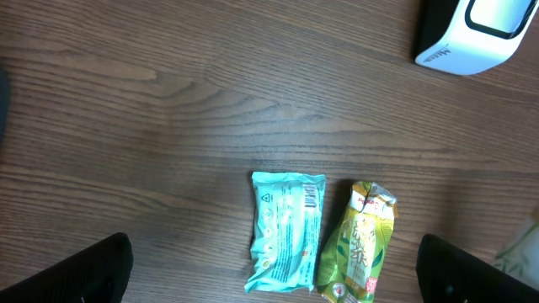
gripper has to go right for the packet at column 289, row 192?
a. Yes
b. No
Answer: a
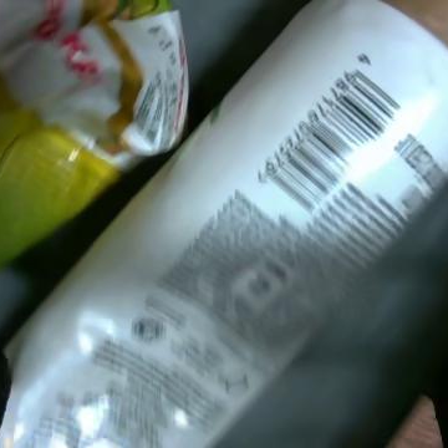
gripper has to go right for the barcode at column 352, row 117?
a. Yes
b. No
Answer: a
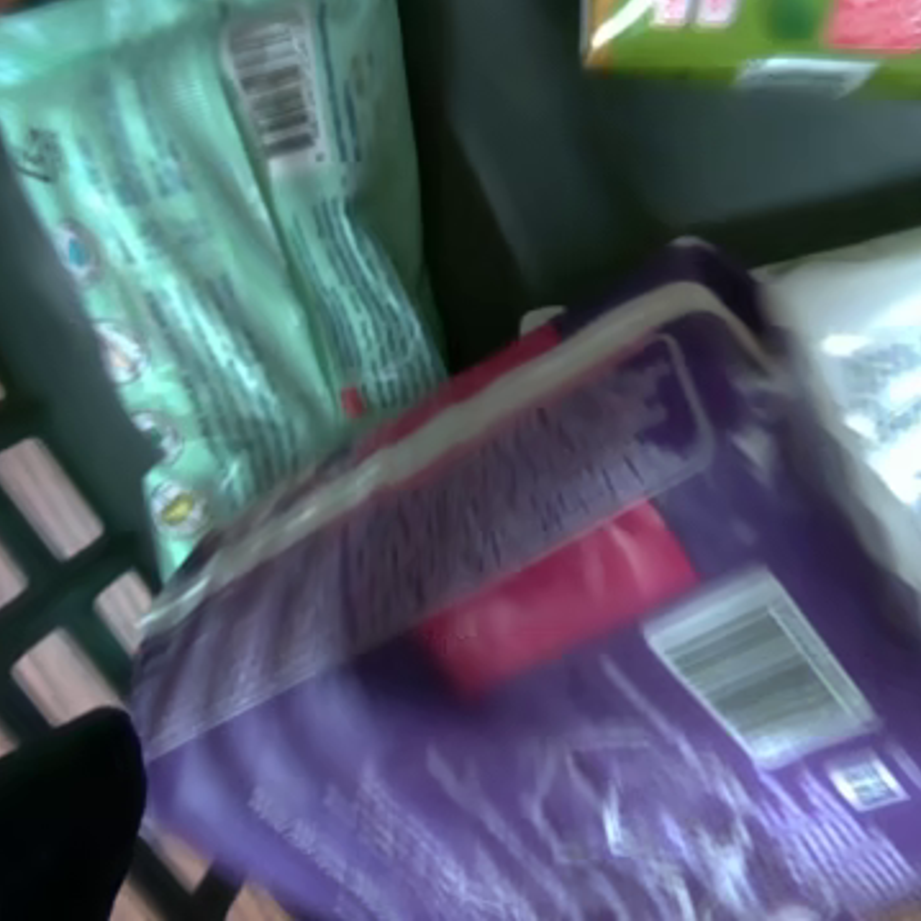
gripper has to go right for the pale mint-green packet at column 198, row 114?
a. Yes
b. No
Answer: b
